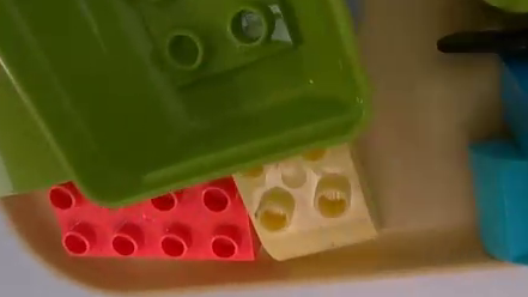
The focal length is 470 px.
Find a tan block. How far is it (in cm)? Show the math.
Location: (309, 201)
Edge pixels: (251, 221), (362, 190)
Span in the image = √((362 − 251)² + (221 − 190)²) = 115 px
Real span ≈ 3.2 cm
Depth = focal length × real span / span in the image = 470 × 3.2 / 115 = 13.1 cm
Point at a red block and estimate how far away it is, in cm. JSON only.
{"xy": [153, 229], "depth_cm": 14.6}
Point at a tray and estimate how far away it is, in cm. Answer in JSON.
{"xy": [414, 252], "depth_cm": 14.8}
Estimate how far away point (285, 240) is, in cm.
13.4
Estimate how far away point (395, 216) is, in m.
0.15
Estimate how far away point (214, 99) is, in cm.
11.9
